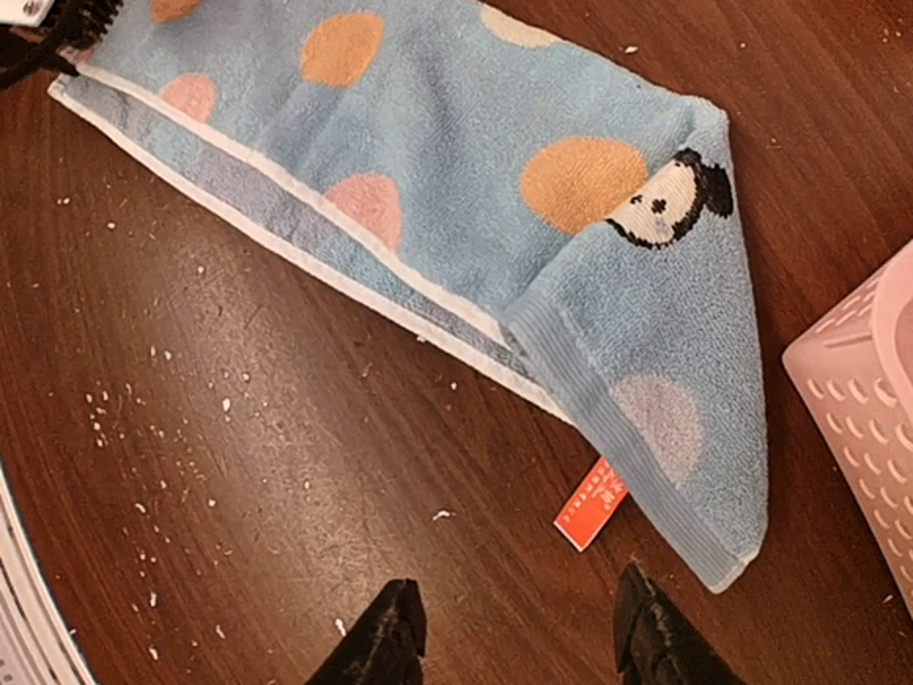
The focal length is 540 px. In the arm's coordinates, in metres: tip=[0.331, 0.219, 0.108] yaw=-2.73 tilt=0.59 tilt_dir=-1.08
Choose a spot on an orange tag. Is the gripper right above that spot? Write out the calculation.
Orange tag: at (591, 503)
Going straight down, the gripper lands at: (533, 513)
Error right in the image ≈ 0.020 m
Error up in the image ≈ 0.006 m
Image right, in the arm's axes = (cos(yaw), sin(yaw)) = (cos(-2.73), sin(-2.73)) = (-0.916, -0.400)
Image up, in the arm's axes = (-sin(yaw), cos(yaw)) = (0.400, -0.916)
Move = error right * image right + error up * image up = 0.020 * (-0.916, -0.400) + 0.006 * (0.400, -0.916) = (-0.016, -0.013) m
Goal = tip + move = (0.331, 0.219) + (-0.016, -0.013) = (0.315, 0.206) m
Distance to move = sqrt((-0.016)^2 + (-0.013)^2) = 0.021 m
Lined up (within 0.02 m)? 0.021 >= 0.02, so no
